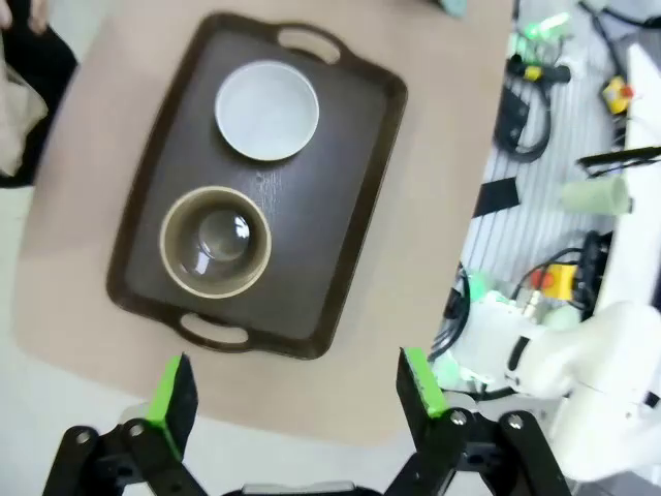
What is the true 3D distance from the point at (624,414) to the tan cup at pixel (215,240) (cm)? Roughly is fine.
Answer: Roughly 57 cm in a straight line.
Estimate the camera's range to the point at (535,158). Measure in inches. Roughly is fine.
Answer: 28 in or so.
